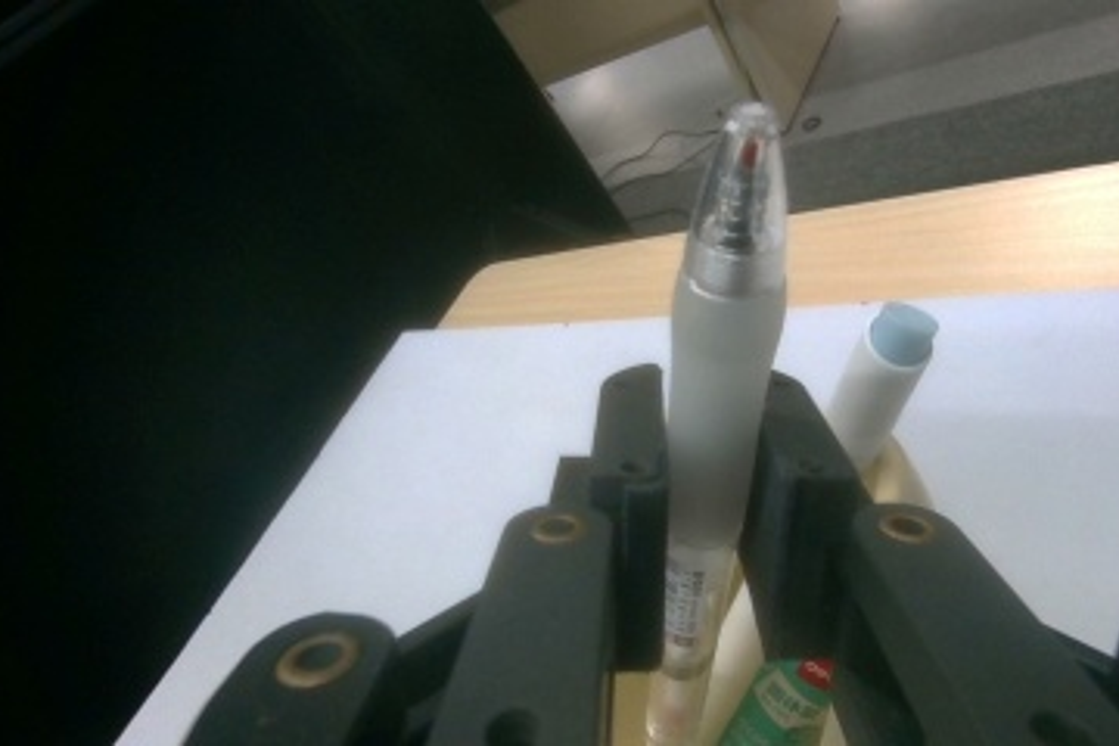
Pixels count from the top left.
the pale blue end cap real width = 1.1 centimeters
distance between the pen seen at (725,324) and the pale blue end cap seen at (906,327) = 6.0 centimeters
the pen seen at (725,324) observed depth = 7.3 centimeters
